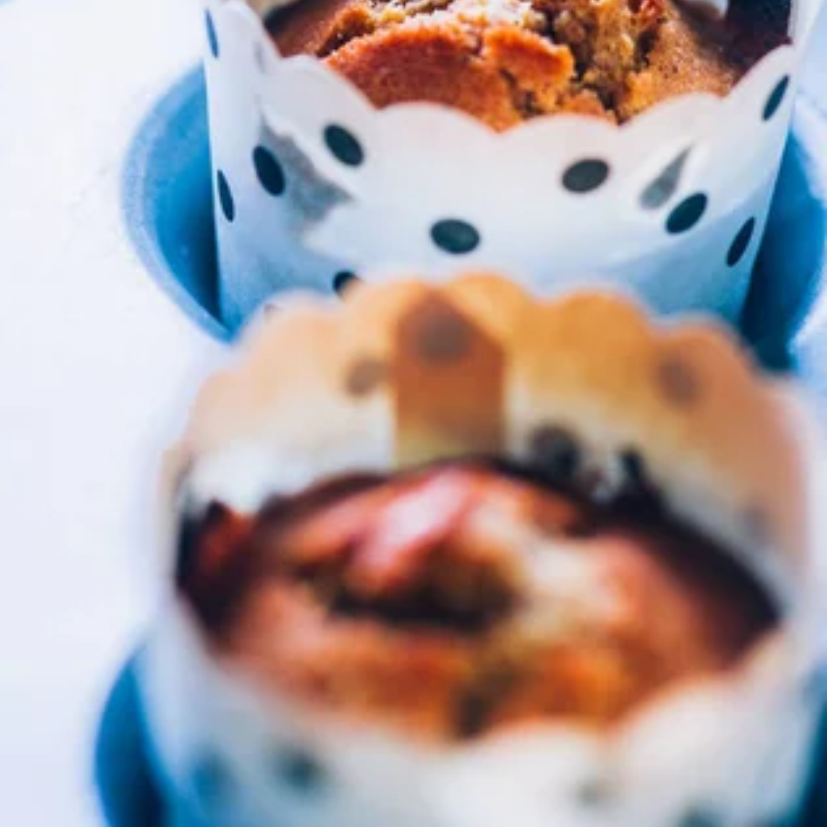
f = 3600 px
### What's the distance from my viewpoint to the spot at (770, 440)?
33 cm.

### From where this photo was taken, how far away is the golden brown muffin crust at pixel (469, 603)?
33 cm.

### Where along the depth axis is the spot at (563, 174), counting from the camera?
37 cm.

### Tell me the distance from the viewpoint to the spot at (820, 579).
32 cm.

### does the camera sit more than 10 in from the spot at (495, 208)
Yes.

